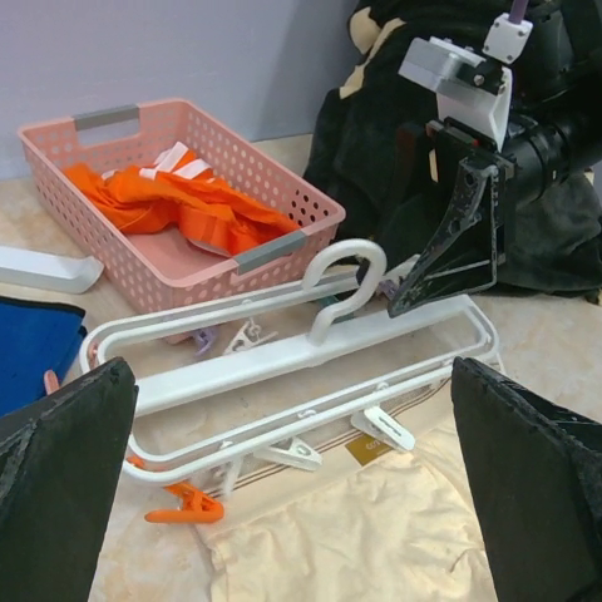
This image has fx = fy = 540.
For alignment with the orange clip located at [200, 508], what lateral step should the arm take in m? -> 0.062 metres to the left.
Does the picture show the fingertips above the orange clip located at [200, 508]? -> Yes.
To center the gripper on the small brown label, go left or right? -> Right.
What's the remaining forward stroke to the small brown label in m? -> 0.112 metres.
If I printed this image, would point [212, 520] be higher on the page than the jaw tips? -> No.
